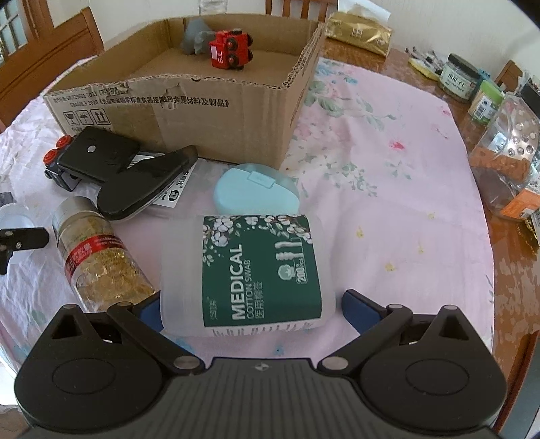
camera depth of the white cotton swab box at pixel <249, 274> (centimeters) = 11.4
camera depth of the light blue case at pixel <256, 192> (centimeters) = 16.1
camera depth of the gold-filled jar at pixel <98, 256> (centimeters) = 11.6
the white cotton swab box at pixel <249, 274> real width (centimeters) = 8.1
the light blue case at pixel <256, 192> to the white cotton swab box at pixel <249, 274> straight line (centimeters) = 6.5
